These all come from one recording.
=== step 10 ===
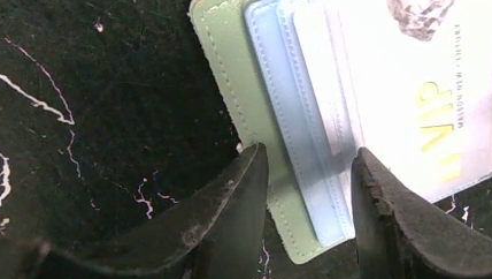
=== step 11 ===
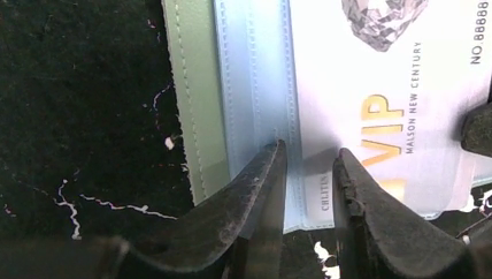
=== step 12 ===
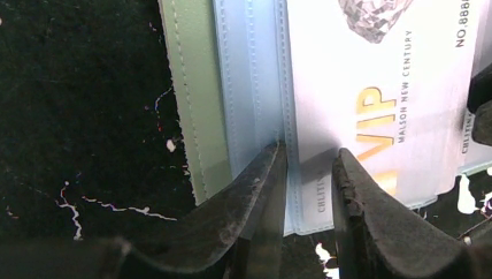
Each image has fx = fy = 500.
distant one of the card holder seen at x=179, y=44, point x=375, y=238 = card holder seen at x=179, y=44
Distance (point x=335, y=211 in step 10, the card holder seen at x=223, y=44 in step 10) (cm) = 6.9
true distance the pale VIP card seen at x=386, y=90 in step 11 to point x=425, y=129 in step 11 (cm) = 2.0
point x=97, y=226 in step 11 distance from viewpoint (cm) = 15.1
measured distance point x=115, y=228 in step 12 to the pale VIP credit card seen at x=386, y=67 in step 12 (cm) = 9.1
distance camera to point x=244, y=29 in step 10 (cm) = 12.6
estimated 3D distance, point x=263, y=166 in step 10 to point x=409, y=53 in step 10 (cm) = 5.3
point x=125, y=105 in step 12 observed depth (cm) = 13.3
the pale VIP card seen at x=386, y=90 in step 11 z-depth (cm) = 14.0
